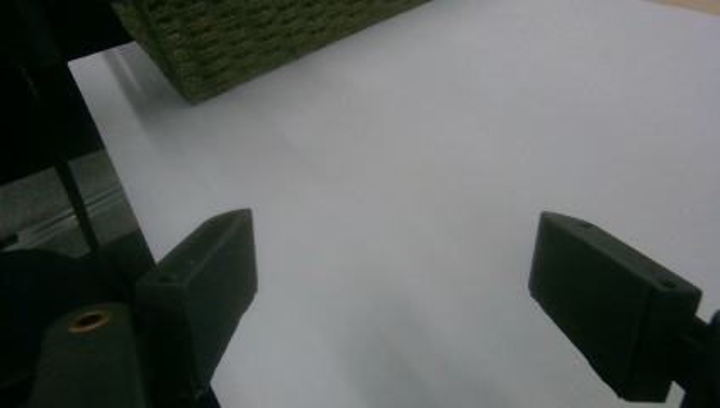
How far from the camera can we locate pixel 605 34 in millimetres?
338

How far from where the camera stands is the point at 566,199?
0.219m

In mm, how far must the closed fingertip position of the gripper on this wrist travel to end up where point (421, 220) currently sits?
112

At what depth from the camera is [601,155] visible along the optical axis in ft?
0.783

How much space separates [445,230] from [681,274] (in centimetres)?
11.5

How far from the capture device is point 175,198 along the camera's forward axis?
257 millimetres

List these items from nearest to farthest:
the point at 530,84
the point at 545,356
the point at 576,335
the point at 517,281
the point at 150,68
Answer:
the point at 576,335
the point at 545,356
the point at 517,281
the point at 530,84
the point at 150,68

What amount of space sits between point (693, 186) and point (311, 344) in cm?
23.4

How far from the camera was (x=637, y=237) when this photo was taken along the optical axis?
0.196 m

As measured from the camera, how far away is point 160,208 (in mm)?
252

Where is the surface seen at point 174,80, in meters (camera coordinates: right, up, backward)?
(-0.171, 0.113, -0.339)

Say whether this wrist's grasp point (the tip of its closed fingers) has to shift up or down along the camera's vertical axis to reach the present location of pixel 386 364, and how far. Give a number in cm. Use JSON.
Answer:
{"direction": "down", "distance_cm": 6.7}

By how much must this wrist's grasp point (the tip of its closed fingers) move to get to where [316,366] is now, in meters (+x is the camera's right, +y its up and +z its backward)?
(-0.029, -0.069, -0.059)

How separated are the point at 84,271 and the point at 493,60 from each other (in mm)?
374

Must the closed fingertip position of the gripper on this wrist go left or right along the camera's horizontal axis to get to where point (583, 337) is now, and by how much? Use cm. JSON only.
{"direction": "right", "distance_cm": 4.1}

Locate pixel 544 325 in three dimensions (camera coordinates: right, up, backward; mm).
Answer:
(86, -57, -172)

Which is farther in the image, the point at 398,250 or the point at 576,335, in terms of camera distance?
the point at 398,250

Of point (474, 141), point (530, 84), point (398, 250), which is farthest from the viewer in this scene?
point (530, 84)

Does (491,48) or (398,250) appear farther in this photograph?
(491,48)

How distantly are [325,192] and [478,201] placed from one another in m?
0.097

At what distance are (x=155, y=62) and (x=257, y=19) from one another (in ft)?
0.439

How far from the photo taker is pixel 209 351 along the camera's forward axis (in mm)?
73

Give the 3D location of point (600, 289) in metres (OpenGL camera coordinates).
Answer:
(0.050, -0.018, -0.076)

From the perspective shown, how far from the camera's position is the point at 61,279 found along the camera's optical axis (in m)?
0.260

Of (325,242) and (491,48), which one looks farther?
(491,48)

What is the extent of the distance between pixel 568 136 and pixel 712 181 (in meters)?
0.080

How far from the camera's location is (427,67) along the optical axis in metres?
0.334
